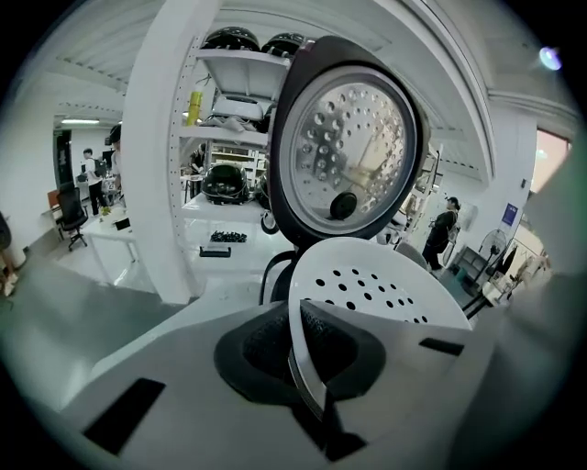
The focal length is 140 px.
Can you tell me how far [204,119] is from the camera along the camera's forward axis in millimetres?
535

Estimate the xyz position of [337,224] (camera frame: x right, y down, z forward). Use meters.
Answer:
(0.072, -0.017, 0.220)

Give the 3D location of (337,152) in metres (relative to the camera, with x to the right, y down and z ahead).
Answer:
(0.054, -0.100, 0.152)

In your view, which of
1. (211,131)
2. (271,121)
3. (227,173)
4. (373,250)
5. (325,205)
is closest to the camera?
(271,121)

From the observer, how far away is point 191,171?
10.432 feet

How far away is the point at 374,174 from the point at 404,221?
1.40 meters

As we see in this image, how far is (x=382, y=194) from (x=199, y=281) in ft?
3.88

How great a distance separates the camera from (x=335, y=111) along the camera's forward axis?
119 mm

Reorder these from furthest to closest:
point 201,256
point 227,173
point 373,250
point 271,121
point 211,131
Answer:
point 227,173 > point 201,256 > point 211,131 > point 373,250 > point 271,121

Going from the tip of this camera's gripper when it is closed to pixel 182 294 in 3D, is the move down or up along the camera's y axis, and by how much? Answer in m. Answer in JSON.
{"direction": "down", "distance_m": 0.388}

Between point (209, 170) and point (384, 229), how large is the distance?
4.784ft

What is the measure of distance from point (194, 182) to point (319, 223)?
14.226 feet

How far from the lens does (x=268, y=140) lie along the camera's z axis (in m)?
0.12

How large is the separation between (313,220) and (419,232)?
4796 millimetres

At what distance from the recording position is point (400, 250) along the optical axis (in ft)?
2.86

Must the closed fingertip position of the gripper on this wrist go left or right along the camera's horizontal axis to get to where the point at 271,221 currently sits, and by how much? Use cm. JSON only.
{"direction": "left", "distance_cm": 12.3}

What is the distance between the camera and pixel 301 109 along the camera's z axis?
105 millimetres

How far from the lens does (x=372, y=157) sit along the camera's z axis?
169 mm

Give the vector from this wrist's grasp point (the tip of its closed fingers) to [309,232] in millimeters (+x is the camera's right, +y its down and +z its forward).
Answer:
(15, -56, 84)

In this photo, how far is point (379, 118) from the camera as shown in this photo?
0.439ft

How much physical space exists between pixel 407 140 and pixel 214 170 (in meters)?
0.99

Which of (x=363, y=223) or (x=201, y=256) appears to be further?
(x=201, y=256)

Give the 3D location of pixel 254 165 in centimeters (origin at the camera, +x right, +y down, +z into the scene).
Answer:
(-157.4, -281.2, 521.4)

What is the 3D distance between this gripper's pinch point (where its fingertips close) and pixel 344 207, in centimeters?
15.3

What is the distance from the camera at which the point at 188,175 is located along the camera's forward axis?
316.3cm

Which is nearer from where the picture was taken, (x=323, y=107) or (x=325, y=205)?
(x=323, y=107)
